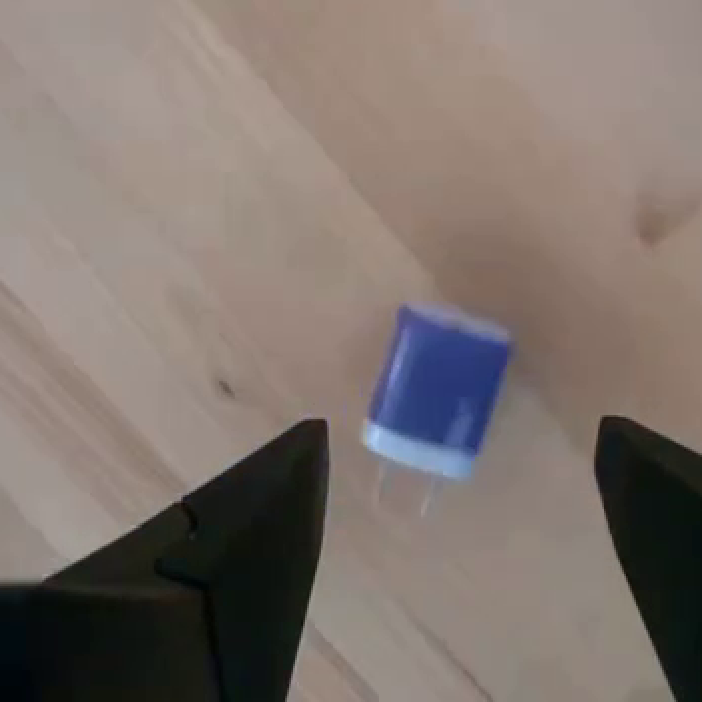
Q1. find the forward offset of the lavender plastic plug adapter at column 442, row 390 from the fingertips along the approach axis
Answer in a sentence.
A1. The lavender plastic plug adapter at column 442, row 390 lies ahead of the gripper tips, along the gripper axis, by 3.7cm.

